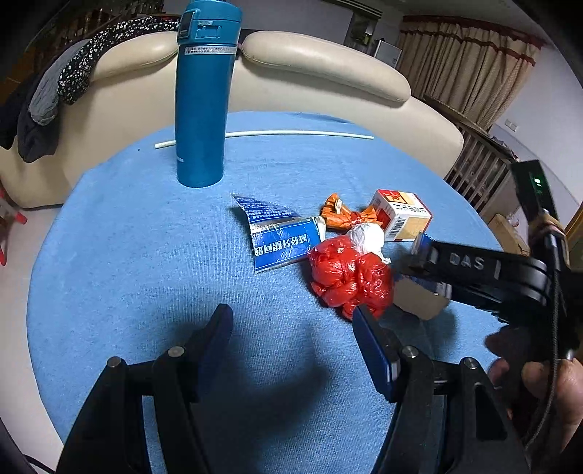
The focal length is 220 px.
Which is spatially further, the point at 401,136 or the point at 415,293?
the point at 401,136

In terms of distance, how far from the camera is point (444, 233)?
0.329 metres

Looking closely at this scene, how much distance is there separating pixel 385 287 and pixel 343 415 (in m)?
0.104

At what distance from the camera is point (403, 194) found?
0.267 m

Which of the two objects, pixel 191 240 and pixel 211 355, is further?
pixel 191 240

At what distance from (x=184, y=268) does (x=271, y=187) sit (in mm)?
160

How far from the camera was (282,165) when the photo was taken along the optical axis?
33.4 centimetres

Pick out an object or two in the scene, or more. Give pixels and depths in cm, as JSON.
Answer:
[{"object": "blue worktop", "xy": [128, 237], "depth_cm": 18.7}]

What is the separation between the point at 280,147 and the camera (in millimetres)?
377

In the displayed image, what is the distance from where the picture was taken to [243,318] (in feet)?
0.550

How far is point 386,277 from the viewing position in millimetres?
160

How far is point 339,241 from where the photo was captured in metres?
0.172

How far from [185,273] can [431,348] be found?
9.81 inches

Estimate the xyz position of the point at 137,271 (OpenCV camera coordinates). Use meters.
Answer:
(-0.139, 0.020, 0.168)

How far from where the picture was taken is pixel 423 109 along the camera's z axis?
0.569 metres

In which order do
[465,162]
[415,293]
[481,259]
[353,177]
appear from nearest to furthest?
[481,259], [415,293], [353,177], [465,162]

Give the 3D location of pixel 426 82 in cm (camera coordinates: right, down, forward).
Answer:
(216.4, -267.1, 231.6)

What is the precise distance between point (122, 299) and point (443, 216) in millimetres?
513
